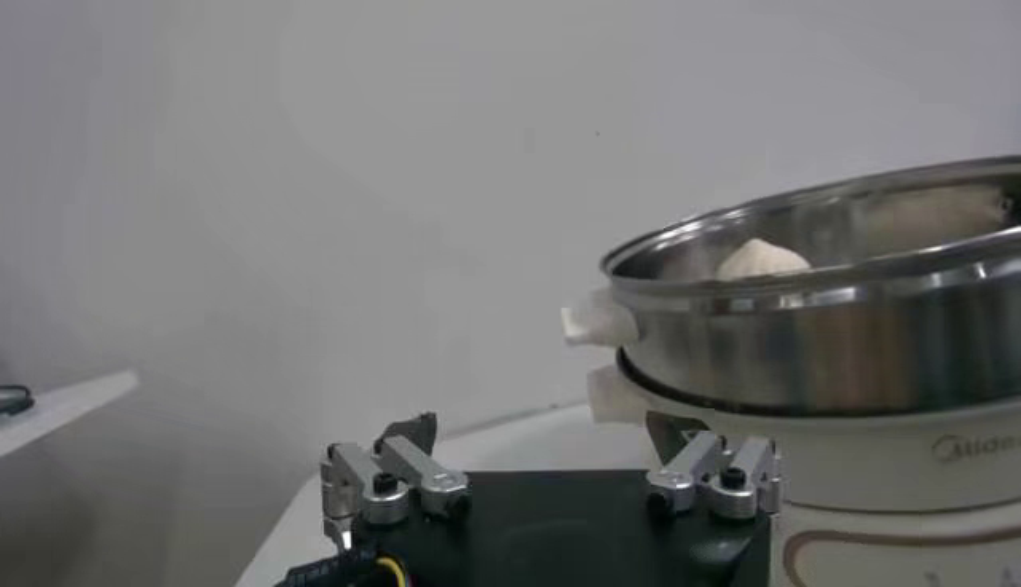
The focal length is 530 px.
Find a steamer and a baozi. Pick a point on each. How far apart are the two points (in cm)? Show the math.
Steamer: at (830, 342), depth ≈ 23.8 cm
Baozi: at (764, 257), depth ≈ 39.9 cm
Difference in the image plane ≈ 7.0 cm
Depth difference = 39.9 - 23.8 = 16.1 cm
Total distance = √(difference in the image plane² + depth difference²) = √(7.0² + 16.1²) = 17.6 cm
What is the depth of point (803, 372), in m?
0.247
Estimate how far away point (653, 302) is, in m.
0.294
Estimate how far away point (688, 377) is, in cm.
29.2
